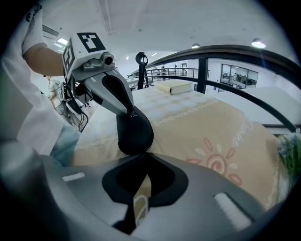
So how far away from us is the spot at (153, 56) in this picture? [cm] Its depth is about 390.5 centimetres.
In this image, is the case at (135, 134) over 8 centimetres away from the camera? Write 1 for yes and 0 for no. 1
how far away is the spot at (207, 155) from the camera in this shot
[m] The depth is 0.096 metres.
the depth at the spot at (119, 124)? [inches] Its depth is about 5.5 inches.
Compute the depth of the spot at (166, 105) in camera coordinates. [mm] 270 millimetres, roughly.
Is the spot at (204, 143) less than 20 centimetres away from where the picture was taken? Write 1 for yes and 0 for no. 1
